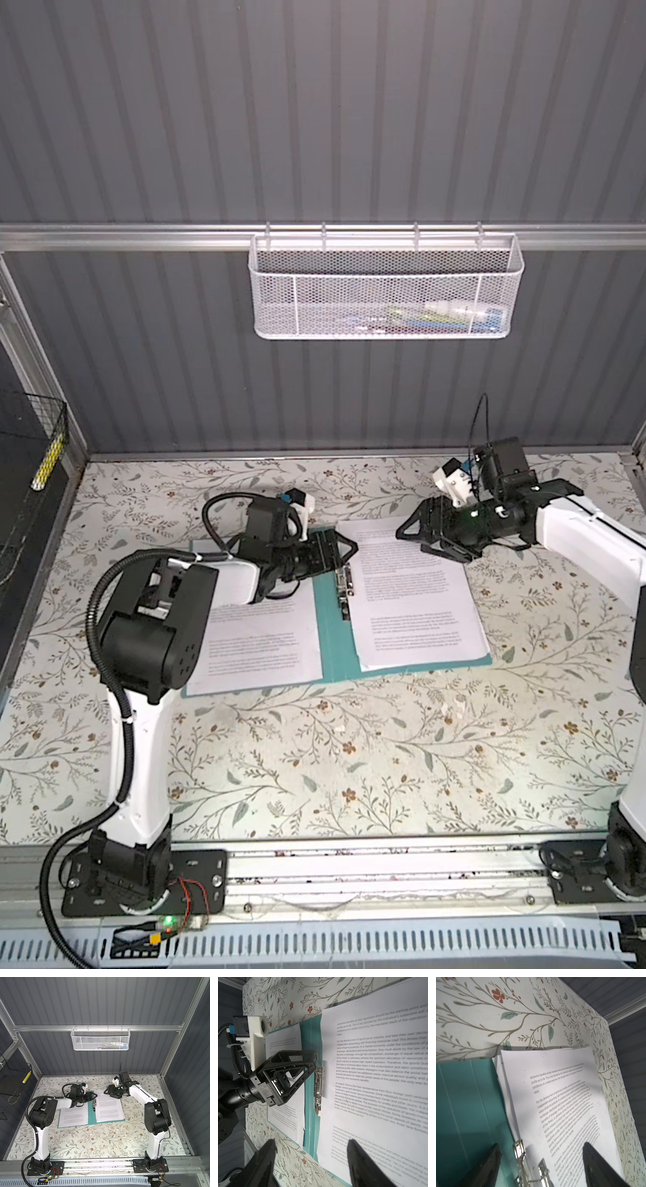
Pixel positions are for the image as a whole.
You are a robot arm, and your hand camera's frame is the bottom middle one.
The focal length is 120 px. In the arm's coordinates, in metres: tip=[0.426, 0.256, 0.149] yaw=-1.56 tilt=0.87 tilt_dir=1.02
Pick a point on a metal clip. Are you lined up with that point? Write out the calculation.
Metal clip: at (318, 1088)
Where the gripper would land, going straight down: (370, 1108)
Offset right in the picture ≈ -0.109 m
Offset up in the picture ≈ 0.021 m
Picture right, in the arm's axes = (cos(yaw), sin(yaw)) = (cos(-1.56), sin(-1.56)) = (0.011, -1.000)
Picture up, in the arm's axes = (-sin(yaw), cos(yaw)) = (1.000, 0.011)
Move = offset right × picture right + offset up × picture up = -0.109 × (0.011, -1.000) + 0.021 × (1.000, 0.011) = (0.020, 0.109) m
New position = tip + move = (0.426, 0.256) + (0.020, 0.109) = (0.446, 0.365) m
Distance to move = √(0.020² + 0.109²) = 0.111 m
Lined up (within 0.02 m)? 0.111 ≥ 0.02, so no
